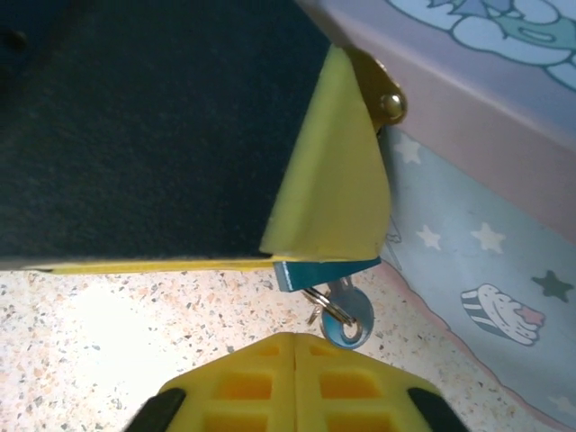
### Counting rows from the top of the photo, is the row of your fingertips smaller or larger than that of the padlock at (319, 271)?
larger

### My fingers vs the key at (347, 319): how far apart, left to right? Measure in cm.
right 1.2cm

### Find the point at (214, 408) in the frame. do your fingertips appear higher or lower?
higher

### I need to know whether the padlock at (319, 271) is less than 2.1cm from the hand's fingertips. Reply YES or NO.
NO

